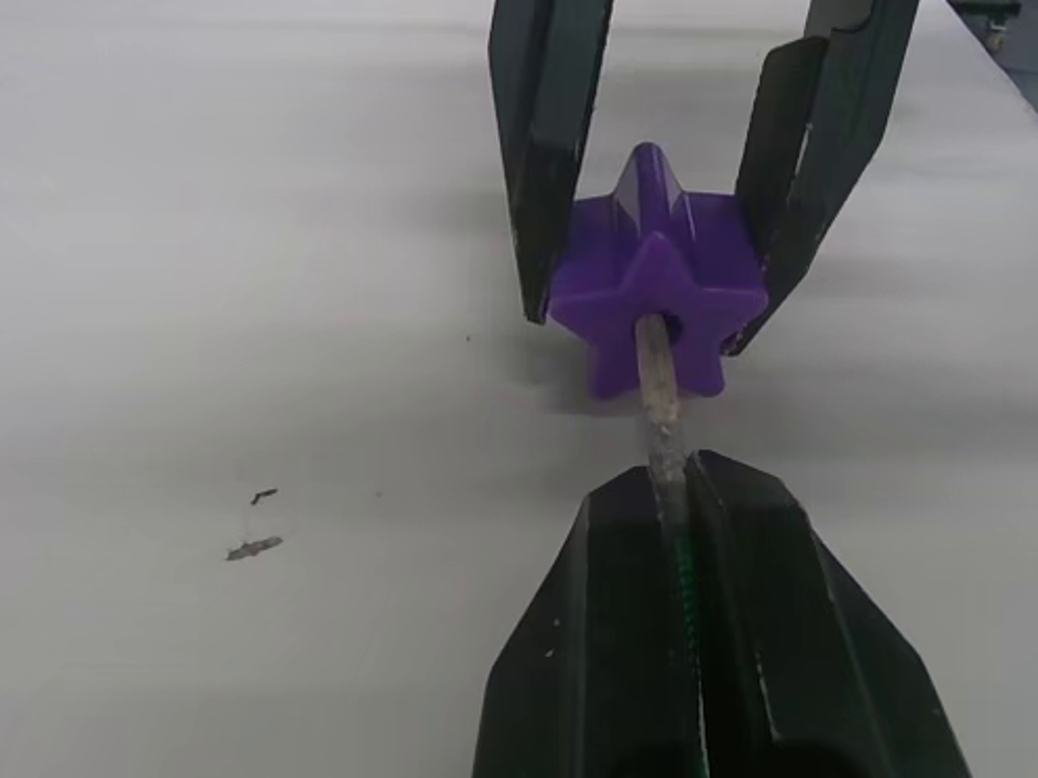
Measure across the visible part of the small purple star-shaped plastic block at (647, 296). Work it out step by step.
True size ≈ 3.8 cm
Edge pixels: (596, 395), (701, 195)
Size in pixels = √((701 - 596)² + (395 - 195)²) = 226 px
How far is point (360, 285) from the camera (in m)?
0.163
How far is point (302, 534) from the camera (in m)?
0.119
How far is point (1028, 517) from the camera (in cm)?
12.4
